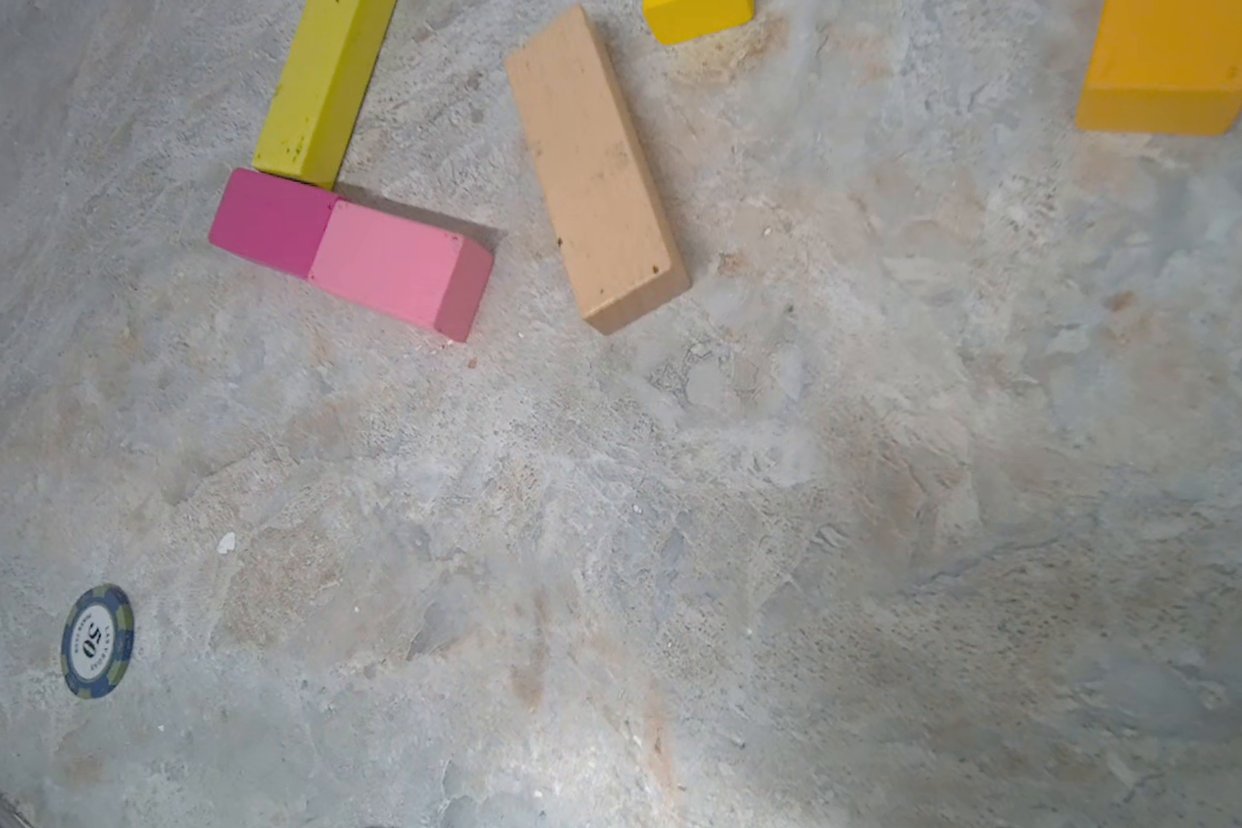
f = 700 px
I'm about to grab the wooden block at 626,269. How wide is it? 3.2 cm.
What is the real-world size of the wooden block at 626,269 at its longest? 9.2 cm.
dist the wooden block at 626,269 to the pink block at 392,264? 8.6 cm.
